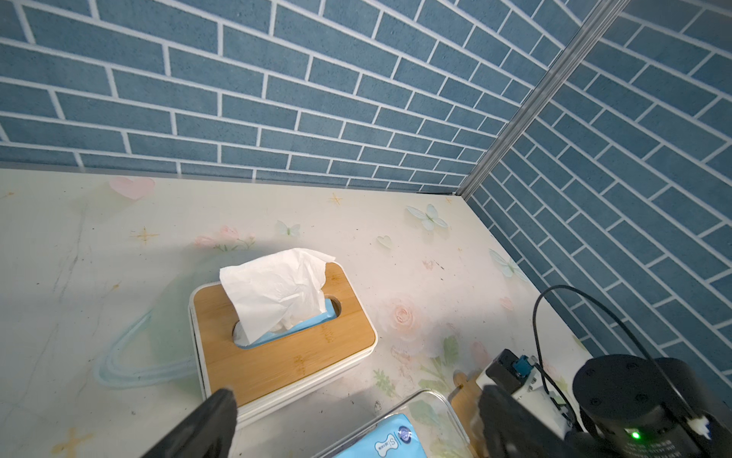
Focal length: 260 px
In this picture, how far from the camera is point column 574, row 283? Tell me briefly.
Roughly 62.5 cm from the viewpoint.
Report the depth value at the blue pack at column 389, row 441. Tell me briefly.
About 24.0 cm.
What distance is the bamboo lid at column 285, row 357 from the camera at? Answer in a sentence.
The depth is 24.6 cm.
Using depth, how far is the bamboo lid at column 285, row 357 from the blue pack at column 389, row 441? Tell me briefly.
About 12.3 cm.
